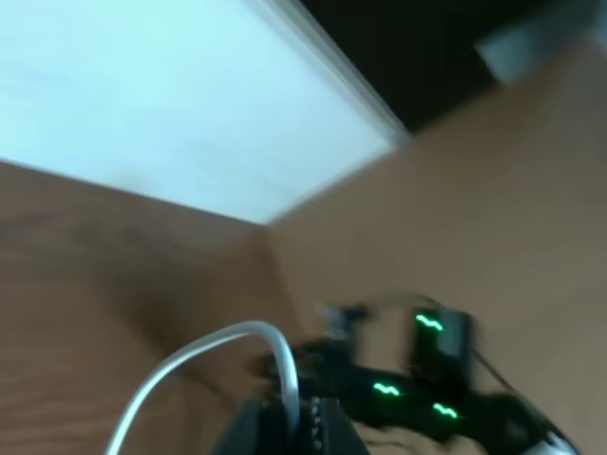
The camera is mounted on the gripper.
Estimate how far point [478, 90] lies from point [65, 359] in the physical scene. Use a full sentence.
The estimated distance from point [478, 90] to point [65, 359] is 88.0 cm.
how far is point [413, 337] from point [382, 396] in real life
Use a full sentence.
The real-world distance between point [382, 396] and point [413, 337] is approximately 6.8 cm.
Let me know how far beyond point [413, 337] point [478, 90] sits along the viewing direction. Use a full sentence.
Depth-wise, point [478, 90] exceeds point [413, 337] by 50.0 cm.
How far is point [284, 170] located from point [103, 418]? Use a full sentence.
As the crow flies, point [284, 170] to point [103, 418] is 56.1 cm.
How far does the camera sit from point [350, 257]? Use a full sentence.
The image puts point [350, 257] at a depth of 110.7 cm.
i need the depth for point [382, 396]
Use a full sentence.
Point [382, 396] lies at roughly 50.1 cm from the camera.
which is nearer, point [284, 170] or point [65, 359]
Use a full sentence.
Comparing point [284, 170] and point [65, 359], the smaller distance from the camera belongs to point [65, 359].
